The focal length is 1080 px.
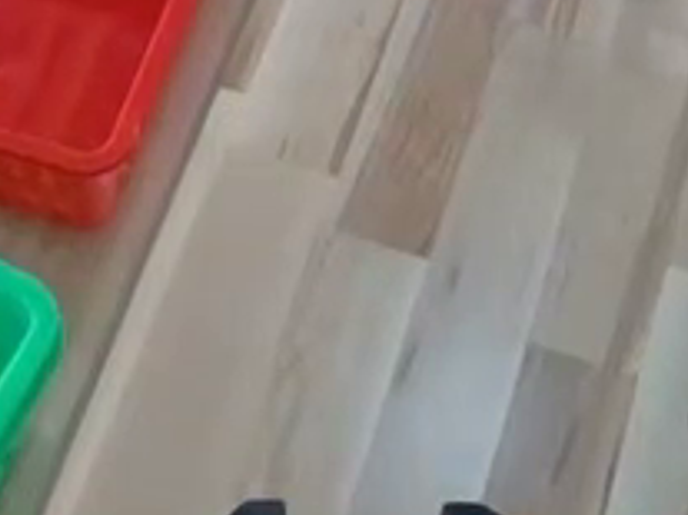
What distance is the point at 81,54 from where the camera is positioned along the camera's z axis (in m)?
0.274

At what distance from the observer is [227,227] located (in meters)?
0.419

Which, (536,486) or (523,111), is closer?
(536,486)

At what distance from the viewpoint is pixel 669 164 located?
45.1cm

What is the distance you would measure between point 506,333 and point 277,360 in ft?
0.289

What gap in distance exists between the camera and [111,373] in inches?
15.34

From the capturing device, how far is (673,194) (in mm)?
445

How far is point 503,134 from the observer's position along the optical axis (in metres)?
0.448

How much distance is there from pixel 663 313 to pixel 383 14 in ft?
0.553

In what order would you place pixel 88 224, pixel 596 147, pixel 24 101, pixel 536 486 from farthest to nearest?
pixel 596 147 > pixel 536 486 > pixel 24 101 > pixel 88 224

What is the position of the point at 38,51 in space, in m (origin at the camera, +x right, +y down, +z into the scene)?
(-0.077, -0.052, 0.274)

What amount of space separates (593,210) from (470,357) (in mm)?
82

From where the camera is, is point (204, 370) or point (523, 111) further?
point (523, 111)

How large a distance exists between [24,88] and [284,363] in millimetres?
164

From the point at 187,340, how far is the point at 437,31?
17.1 cm

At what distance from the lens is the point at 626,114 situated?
18.06 inches

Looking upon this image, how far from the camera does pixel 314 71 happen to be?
0.451 m

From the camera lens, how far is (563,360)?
411mm

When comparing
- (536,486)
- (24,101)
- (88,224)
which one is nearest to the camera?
(88,224)

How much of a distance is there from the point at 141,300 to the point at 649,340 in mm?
195

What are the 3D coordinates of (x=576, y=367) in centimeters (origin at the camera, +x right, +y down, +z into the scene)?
(8.7, 4.2, 41.1)

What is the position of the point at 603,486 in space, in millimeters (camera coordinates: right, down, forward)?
(94, 84, 393)
